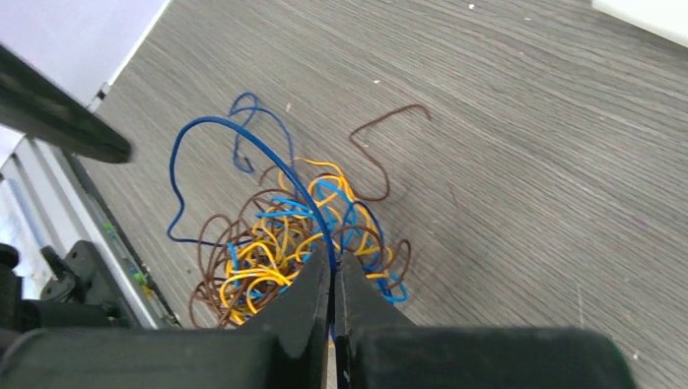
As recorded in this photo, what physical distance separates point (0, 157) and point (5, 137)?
2.6 centimetres

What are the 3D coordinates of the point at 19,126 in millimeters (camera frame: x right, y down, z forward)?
(-72, -15, 93)

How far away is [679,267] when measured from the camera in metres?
0.181

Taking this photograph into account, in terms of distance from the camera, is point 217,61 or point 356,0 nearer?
point 356,0

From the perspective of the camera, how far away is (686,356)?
0.559 feet

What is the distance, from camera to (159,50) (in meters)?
0.417

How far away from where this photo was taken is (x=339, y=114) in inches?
11.43

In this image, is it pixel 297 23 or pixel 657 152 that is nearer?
pixel 657 152

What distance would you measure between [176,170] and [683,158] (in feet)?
1.090

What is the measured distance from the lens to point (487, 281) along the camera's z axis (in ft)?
0.703

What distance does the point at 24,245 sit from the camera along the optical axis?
1.370ft

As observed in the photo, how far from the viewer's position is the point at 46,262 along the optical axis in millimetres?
379

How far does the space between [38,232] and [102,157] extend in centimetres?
40.1

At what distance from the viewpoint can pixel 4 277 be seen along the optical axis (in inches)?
9.52

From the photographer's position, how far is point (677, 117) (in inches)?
7.80

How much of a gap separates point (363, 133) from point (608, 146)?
0.447 feet

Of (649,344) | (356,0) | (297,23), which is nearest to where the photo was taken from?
(649,344)

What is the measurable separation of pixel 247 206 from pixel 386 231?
0.109 meters

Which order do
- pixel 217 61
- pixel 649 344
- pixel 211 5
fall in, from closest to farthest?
pixel 649 344 < pixel 217 61 < pixel 211 5

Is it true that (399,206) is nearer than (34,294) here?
Yes

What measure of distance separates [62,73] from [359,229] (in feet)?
1.440

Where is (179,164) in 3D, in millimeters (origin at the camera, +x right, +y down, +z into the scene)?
(-136, -24, 352)

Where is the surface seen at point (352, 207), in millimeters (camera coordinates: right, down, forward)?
(5, 8, 258)
